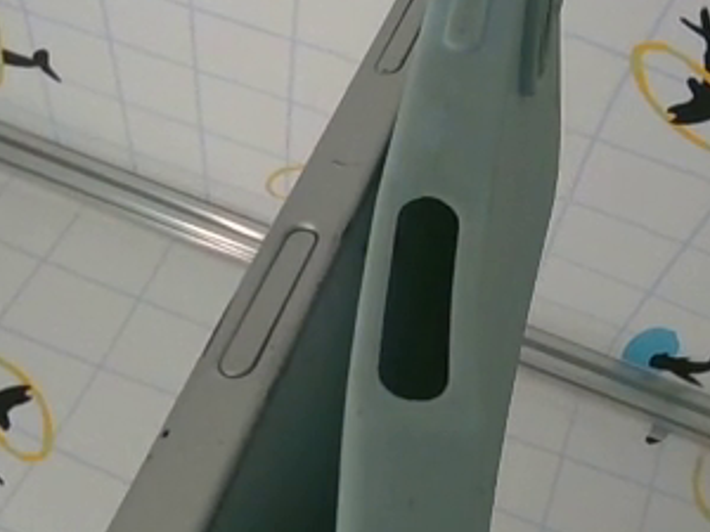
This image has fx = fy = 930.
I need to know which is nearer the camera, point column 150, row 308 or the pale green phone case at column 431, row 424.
The pale green phone case at column 431, row 424.

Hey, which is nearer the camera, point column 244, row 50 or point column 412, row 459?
Point column 412, row 459.

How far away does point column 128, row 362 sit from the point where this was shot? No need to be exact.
0.83 m.

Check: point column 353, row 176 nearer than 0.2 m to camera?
Yep.

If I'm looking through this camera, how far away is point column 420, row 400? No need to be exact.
0.07 m.

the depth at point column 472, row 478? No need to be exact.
0.07 m.

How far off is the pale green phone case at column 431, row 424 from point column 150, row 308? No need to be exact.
0.82 m.

